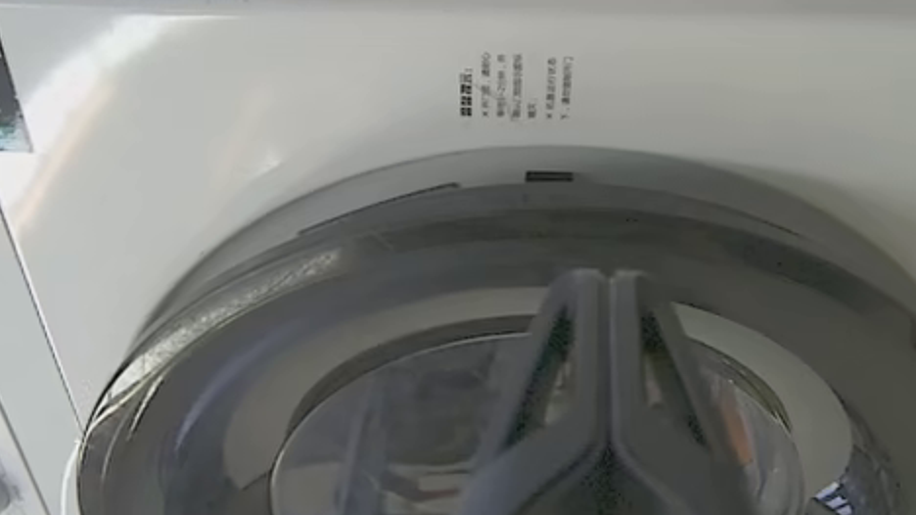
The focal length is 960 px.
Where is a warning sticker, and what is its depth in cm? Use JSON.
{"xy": [513, 83], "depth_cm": 37.4}
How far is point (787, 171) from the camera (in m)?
0.397
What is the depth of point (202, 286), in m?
0.390
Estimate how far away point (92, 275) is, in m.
0.421
